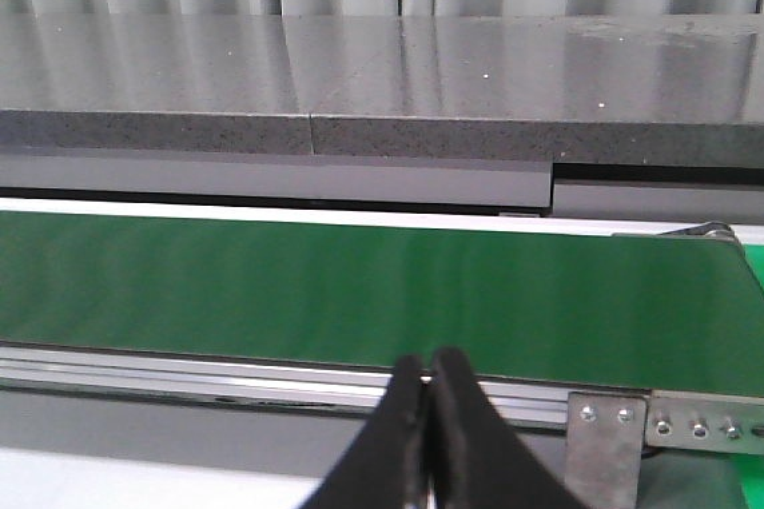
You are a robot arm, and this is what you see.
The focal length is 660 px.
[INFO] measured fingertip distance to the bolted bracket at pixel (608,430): 21 cm
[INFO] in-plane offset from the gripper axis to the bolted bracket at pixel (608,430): right 8 cm, down 12 cm
